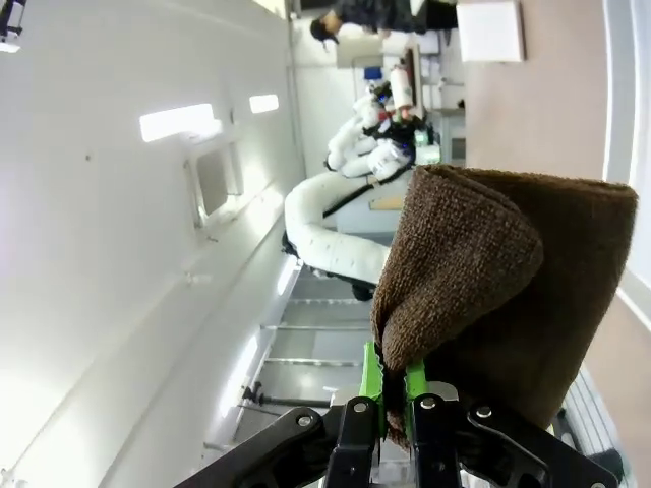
Range to the point at (x=530, y=33)? Answer in a sentence.
The range from the camera to the point at (x=530, y=33) is 16.8 in.

Measure the straight-line distance from the point at (x=589, y=366) to the point at (x=327, y=82). Answer in a sentence.
As the crow flies, the point at (x=589, y=366) to the point at (x=327, y=82) is 242.8 in.

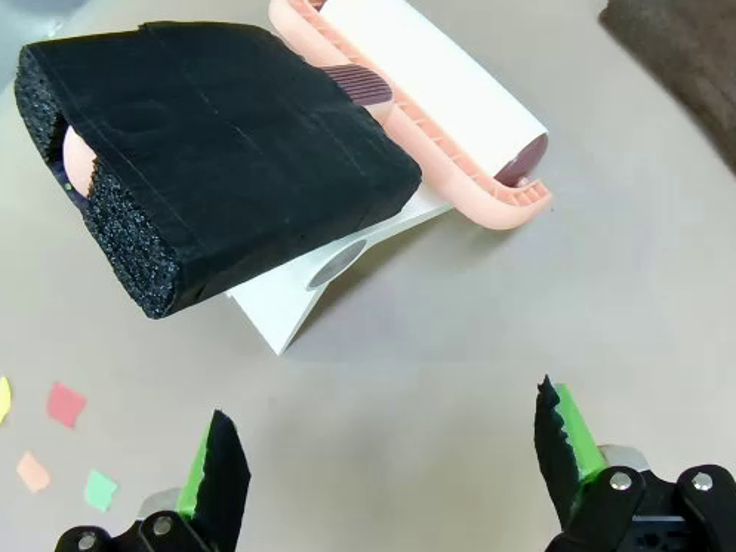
Range to the point at (x=165, y=96)? Answer in a sentence.
The range from the camera to the point at (x=165, y=96) is 4.4 in.

Measure the straight-line distance from the point at (x=384, y=443) to the point at (x=159, y=210). Answer in a sentence.
As the crow flies, the point at (x=384, y=443) to the point at (x=159, y=210) is 6.7 in.

